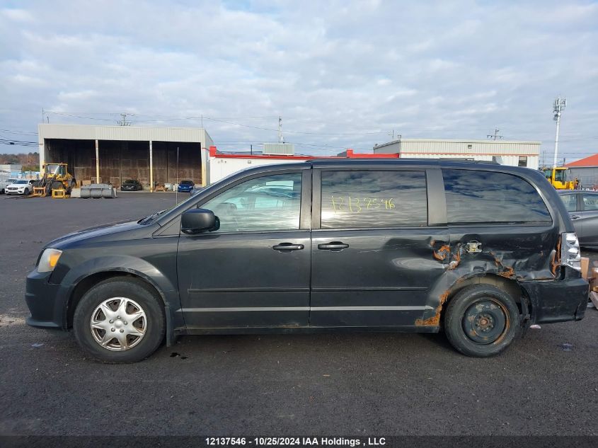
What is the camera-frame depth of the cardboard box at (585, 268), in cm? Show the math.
Edges: (586, 257), (585, 279)
Real span parallel to the image plane: about 30.7 cm
Span in the image = sqrt((586 - 585)^2 + (279 - 257)^2) = 22 px
Focal length: about 400 px
Depth = focal length * real span / span in the image = 400 * 30.7 / 22 = 558.2 cm
